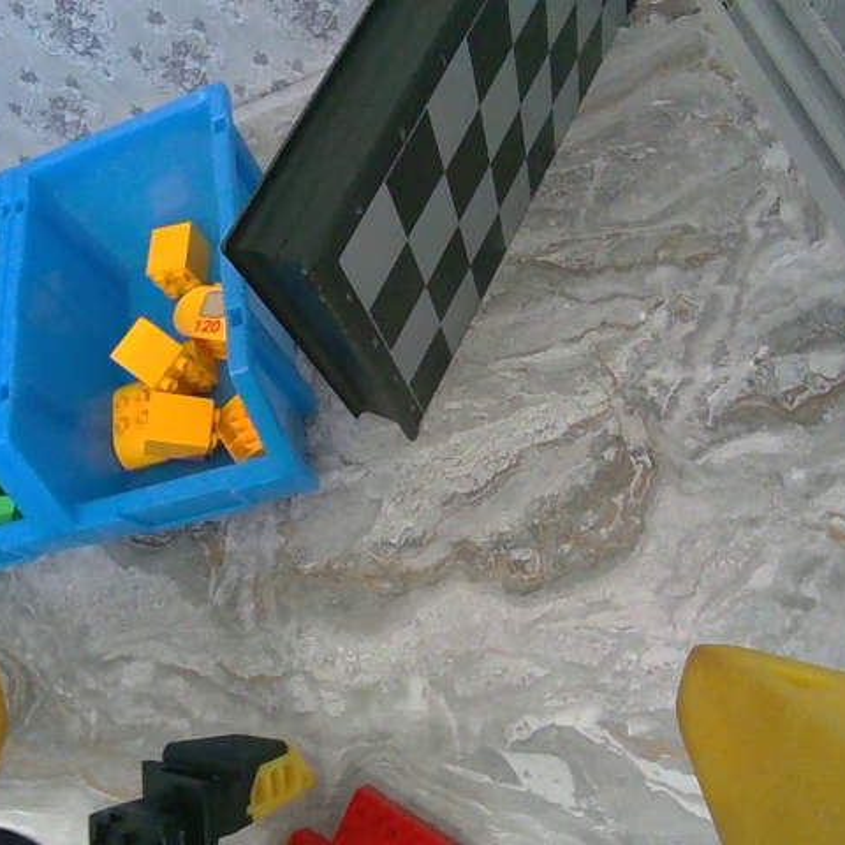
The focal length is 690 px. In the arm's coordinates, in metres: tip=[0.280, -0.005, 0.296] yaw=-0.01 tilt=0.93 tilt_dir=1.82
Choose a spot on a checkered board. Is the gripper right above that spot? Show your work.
Checkered board: at (456, 194)
Where the gripper would land: (527, 727)
Offset right in the image ≈ 0.007 m (measured in the arm's xy plane; from this camera angle, the point appears left of the landing spot)
Offset up in the image ≈ 0.241 m
Image right, in the arm's axes = (cos(yaw), sin(yaw)) = (cos(-0.01), sin(-0.01)) = (1.000, -0.010)
Image up, in the arm's axes = (-sin(yaw), cos(yaw)) = (0.010, 1.000)
Move = offset right * image right + offset up * image up = 0.007 * (1.000, -0.010) + 0.241 * (0.010, 1.000) = (0.009, 0.241) m
Goal = tip + move = (0.280, -0.005) + (0.009, 0.241) = (0.289, 0.236) m
Distance to move = sqrt(0.009^2 + 0.241^2) = 0.241 m
Lined up (within 0.02 m)? 0.241 >= 0.02, so no
